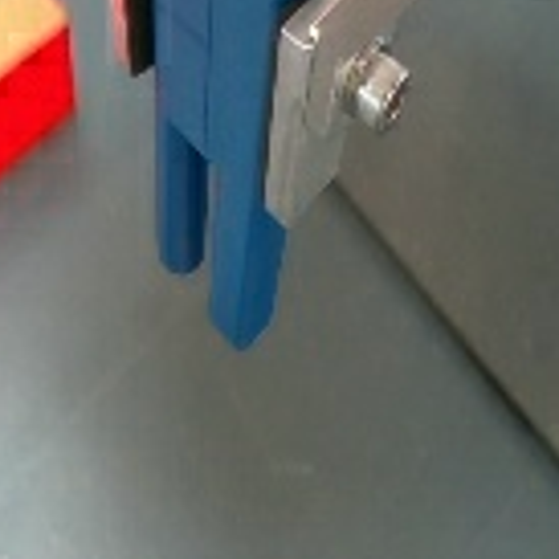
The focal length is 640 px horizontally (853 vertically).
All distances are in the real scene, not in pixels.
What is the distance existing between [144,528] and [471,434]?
0.484ft

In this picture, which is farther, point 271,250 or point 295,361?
point 295,361

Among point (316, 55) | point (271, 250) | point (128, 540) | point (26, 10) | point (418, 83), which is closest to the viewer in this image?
point (316, 55)

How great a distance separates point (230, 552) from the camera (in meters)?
0.26

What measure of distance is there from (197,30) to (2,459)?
0.18 m

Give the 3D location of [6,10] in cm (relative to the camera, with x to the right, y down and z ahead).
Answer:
(-12.5, -9.3, 27.3)

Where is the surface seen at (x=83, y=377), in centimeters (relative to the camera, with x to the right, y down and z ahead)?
(-8.5, 3.2, 27.1)

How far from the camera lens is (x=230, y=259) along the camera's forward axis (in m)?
0.16

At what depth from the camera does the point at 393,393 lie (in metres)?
0.30

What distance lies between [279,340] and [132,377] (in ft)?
0.22

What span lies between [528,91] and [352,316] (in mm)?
107

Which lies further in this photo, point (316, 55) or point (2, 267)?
point (2, 267)

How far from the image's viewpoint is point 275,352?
295mm

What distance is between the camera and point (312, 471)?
27.8 centimetres

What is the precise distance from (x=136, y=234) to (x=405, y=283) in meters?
0.13

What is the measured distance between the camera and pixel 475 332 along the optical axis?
0.31 m

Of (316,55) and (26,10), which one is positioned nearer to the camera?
(316,55)

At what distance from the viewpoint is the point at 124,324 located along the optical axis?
0.28 metres

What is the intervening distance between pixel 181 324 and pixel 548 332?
0.16m

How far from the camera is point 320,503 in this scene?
274 mm

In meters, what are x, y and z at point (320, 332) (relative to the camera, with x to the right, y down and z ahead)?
(0.018, 0.018, 0.304)

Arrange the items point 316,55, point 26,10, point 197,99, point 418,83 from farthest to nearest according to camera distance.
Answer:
1. point 418,83
2. point 26,10
3. point 197,99
4. point 316,55

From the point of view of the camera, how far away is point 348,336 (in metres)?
0.31
